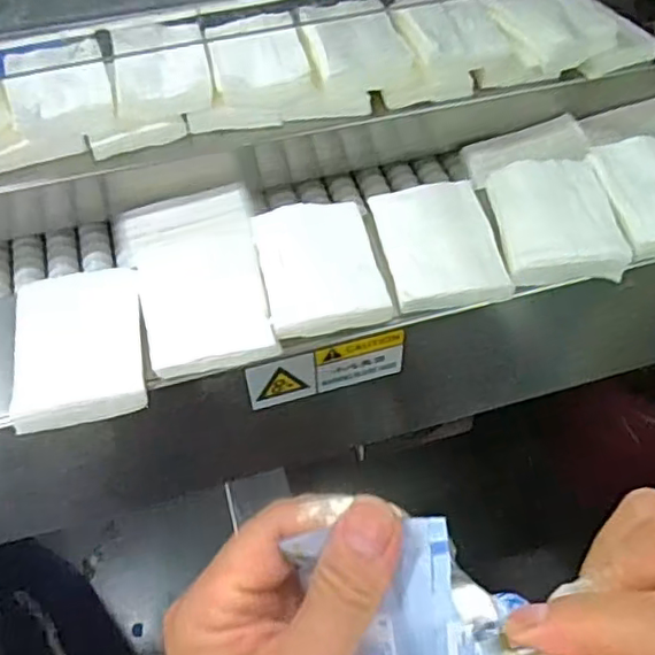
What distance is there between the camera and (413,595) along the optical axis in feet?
0.790

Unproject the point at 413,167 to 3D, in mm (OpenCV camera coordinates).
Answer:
(76, -142, 609)

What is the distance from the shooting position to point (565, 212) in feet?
1.482

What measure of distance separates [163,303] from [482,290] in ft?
0.639

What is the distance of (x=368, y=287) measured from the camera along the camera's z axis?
1.395 feet

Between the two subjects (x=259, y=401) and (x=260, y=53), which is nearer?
(x=259, y=401)

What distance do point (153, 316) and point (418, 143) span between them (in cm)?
33.5

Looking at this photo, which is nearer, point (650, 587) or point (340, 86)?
point (650, 587)

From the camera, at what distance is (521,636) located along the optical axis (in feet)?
0.722

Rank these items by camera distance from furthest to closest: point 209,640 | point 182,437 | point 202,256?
point 182,437 → point 202,256 → point 209,640

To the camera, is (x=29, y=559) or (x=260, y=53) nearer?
(x=260, y=53)

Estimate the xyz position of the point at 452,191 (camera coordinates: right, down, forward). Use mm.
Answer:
(84, -92, 463)

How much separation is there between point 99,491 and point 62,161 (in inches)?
22.54

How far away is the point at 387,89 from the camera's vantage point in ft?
1.796

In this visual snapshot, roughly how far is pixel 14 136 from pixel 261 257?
0.733 ft

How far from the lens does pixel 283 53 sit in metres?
0.538

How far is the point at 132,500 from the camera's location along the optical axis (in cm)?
98.8

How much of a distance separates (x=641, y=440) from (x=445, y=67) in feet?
2.477

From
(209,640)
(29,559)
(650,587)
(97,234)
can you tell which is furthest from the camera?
(29,559)

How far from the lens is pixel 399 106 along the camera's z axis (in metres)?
0.553

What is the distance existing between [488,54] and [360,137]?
14.2 cm

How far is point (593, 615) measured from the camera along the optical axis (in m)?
0.207

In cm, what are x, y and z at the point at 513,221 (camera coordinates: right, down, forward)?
(12.4, -7.1, 46.1)
